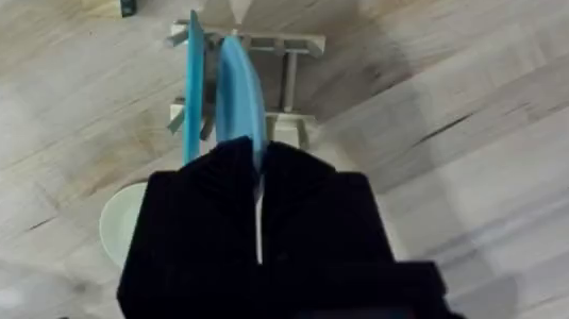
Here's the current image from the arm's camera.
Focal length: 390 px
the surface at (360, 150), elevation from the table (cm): 0.0
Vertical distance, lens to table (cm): 33.7
